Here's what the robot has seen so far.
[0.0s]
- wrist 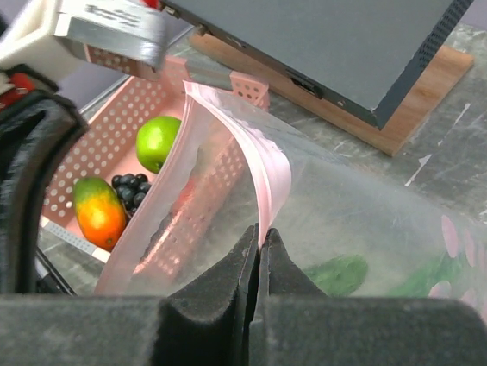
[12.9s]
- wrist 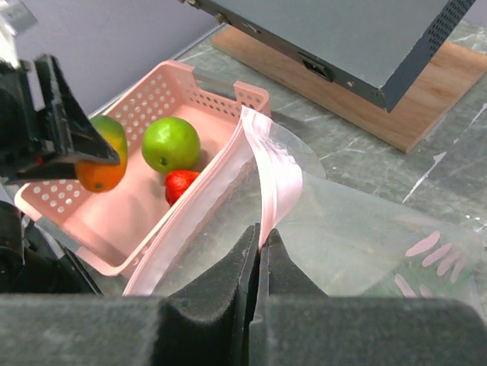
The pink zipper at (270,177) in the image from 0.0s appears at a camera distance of 117 mm.
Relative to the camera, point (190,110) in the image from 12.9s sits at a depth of 629 mm.
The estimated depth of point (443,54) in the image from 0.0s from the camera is 551 mm.
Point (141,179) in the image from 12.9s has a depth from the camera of 570 mm.
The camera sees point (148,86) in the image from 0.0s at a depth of 578 mm.
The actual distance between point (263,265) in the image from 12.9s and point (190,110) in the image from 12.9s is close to 554 mm.
